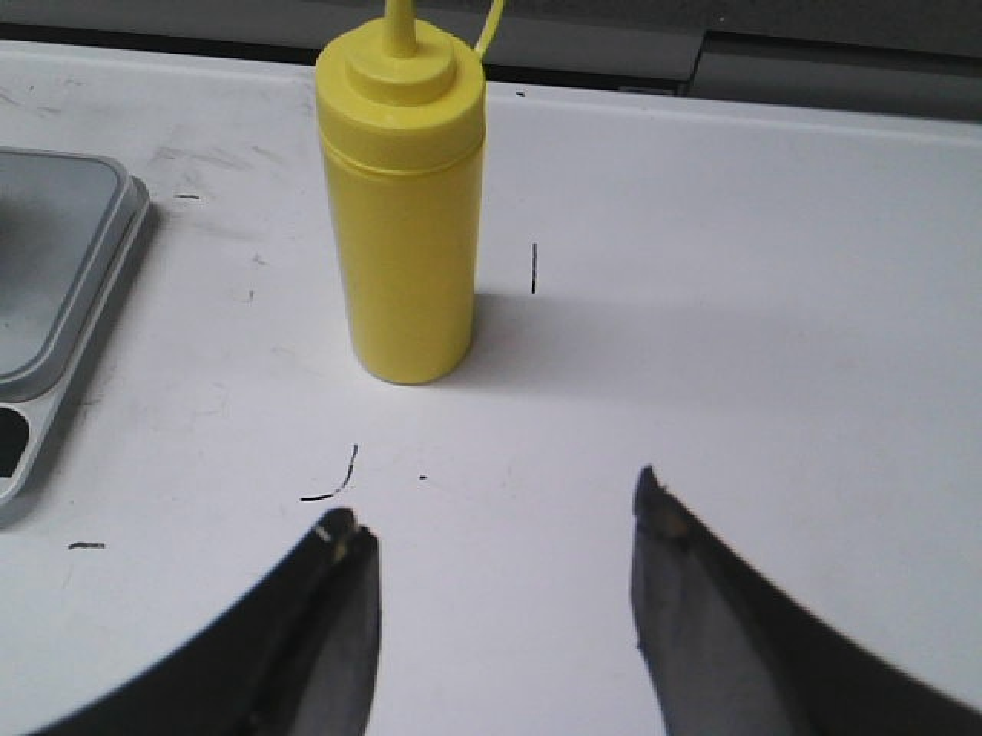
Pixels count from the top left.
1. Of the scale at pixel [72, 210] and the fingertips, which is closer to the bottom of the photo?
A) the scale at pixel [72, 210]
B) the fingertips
B
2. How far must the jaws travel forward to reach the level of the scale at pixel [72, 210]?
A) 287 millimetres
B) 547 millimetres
A
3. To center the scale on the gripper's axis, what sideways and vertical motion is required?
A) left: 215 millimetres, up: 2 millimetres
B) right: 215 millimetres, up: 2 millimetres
A
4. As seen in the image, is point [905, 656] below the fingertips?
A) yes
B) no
A
